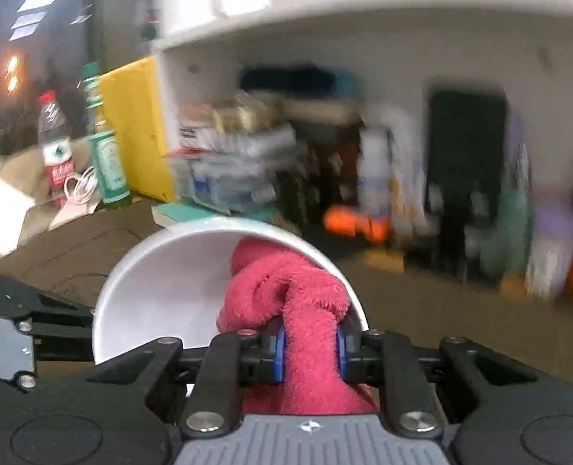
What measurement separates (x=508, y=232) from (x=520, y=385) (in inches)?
10.03

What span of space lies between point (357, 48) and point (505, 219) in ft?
0.934

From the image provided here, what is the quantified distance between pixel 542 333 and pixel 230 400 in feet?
0.848

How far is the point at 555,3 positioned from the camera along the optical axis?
13.5 centimetres

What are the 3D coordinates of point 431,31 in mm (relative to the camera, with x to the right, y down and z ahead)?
(160, -230, 350)

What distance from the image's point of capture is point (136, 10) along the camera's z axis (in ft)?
3.002

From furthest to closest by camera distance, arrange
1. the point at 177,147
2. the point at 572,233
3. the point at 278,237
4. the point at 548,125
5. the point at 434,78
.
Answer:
the point at 177,147 > the point at 434,78 > the point at 548,125 > the point at 572,233 > the point at 278,237

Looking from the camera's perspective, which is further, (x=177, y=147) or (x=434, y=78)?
(x=177, y=147)

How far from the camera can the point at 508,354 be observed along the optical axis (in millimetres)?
213

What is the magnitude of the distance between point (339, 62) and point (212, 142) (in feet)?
0.639

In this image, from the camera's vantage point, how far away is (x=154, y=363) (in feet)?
0.263

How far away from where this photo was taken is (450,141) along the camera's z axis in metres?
0.262

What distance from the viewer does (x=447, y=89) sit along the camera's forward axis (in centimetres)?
24.7

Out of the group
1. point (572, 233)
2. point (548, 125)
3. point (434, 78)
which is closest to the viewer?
point (572, 233)

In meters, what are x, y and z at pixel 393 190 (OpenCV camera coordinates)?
(0.112, -0.045, 0.379)

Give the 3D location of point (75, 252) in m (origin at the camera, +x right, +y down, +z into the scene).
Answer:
(-0.271, 0.025, 0.417)

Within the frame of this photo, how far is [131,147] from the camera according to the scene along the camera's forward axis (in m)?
0.528

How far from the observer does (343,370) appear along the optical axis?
0.312 feet

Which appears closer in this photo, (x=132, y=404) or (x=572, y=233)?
(x=132, y=404)

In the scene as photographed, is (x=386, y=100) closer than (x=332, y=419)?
No

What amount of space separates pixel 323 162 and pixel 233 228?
0.838 ft

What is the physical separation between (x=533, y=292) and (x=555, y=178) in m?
0.141

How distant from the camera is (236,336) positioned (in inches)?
3.85
